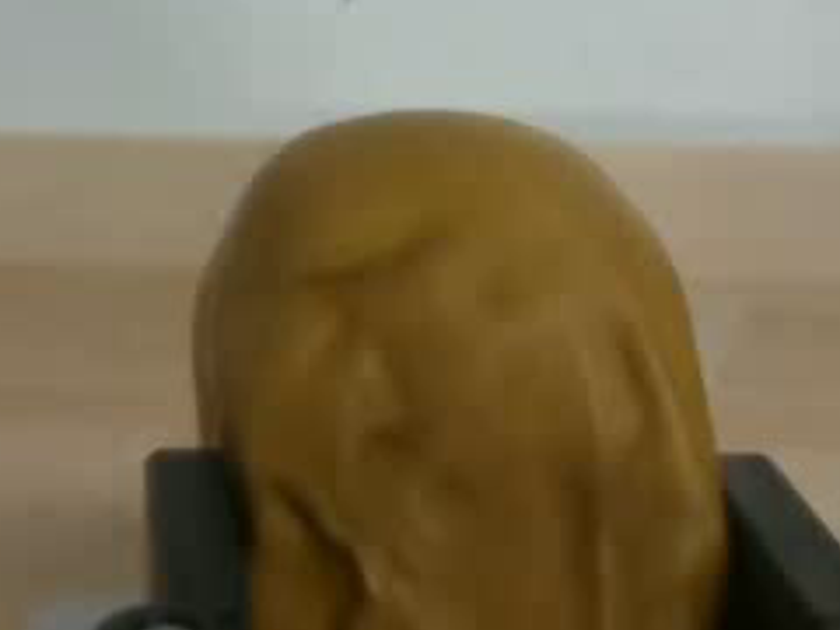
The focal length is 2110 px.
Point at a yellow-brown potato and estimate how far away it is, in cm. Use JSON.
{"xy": [449, 383], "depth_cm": 16.4}
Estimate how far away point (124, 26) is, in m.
0.33
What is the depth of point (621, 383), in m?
0.17
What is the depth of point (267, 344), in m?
0.17
